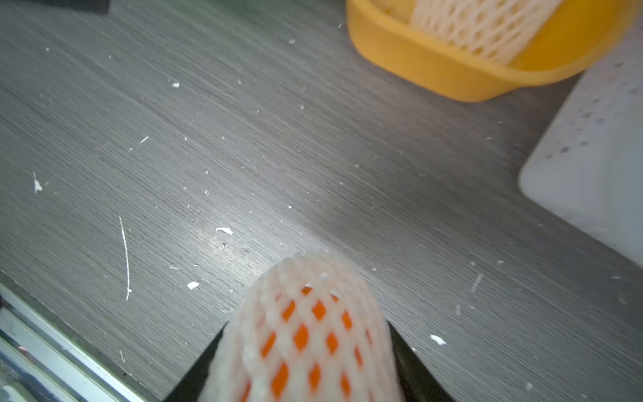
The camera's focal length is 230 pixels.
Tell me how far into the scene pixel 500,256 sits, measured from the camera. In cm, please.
18.3 centimeters
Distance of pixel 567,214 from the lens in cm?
13.7 centimeters
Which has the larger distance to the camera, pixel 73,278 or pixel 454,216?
pixel 73,278
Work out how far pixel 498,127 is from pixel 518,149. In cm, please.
2.3 centimeters
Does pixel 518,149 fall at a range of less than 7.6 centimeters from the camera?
no
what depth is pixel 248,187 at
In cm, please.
20.5 centimeters
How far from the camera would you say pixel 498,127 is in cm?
17.8 centimeters
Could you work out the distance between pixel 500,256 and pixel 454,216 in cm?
4.7 centimeters
